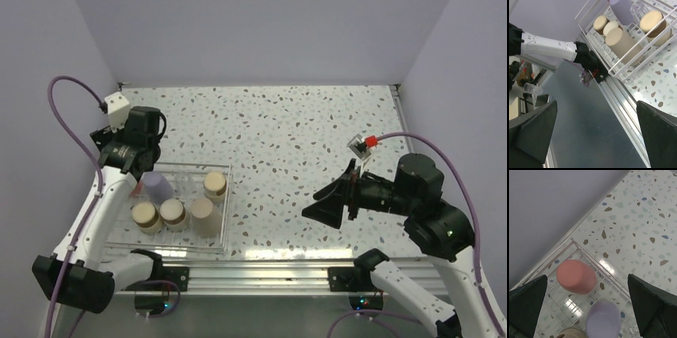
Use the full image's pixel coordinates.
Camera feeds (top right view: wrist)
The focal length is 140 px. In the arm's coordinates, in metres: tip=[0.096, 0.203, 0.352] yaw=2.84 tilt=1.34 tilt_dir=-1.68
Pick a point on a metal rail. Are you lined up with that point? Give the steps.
Metal rail: at (623, 101)
Spot straight below the gripper: (673, 127)
Gap right in the picture ~ -0.154 m
Gap up in the picture ~ 0.105 m
Picture right, in the arm's axes = (cos(yaw), sin(yaw)) = (cos(2.84), sin(2.84)) = (-0.955, 0.297)
Picture up, in the arm's axes = (-sin(yaw), cos(yaw)) = (-0.297, -0.955)
Move = gap right * picture right + gap up * picture up = -0.154 * (-0.955, 0.297) + 0.105 * (-0.297, -0.955) = (0.116, -0.146) m
Goal = tip + move = (0.096, 0.203) + (0.116, -0.146) = (0.212, 0.057) m
Distance to move = sqrt(0.116**2 + (-0.146)**2) = 0.186 m
Lined up (within 0.02 m)? 0.186 >= 0.02, so no
